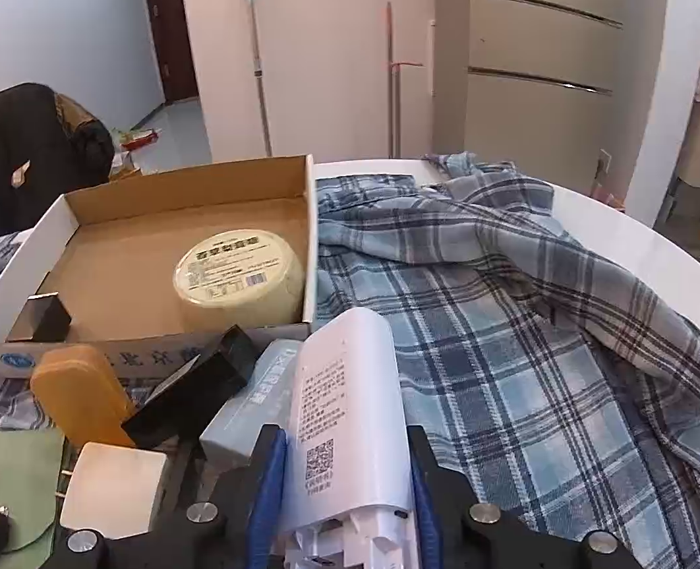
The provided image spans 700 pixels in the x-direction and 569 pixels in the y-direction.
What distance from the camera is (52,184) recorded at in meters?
1.100

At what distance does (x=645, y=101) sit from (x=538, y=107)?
54.1 centimetres

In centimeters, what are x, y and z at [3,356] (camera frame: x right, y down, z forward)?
(-21.8, 3.7, 18.3)

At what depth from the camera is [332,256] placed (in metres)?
0.291

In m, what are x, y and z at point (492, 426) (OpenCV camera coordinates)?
(0.071, 0.068, 0.183)

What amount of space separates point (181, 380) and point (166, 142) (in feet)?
10.406

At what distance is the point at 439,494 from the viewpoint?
0.082 metres

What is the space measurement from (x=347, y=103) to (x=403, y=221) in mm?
1426

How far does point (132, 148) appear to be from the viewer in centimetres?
269.9

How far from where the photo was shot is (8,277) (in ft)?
0.750

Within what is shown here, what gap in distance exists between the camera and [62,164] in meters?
1.107

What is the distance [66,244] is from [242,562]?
358 millimetres

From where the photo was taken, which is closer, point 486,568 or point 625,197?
point 486,568

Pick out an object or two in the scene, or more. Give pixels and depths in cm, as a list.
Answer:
- white box (115, 489): 13.6 cm
- round white table (664, 262): 29.3 cm
- orange case (82, 393): 14.8 cm
- open cardboard box (29, 252): 25.6 cm
- light blue box (244, 413): 14.8 cm
- small black box (44, 314): 20.6 cm

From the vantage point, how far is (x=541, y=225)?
0.831 feet

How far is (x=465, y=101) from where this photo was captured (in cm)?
112.1

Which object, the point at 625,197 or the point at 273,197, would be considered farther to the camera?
the point at 625,197

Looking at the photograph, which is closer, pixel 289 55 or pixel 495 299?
pixel 495 299
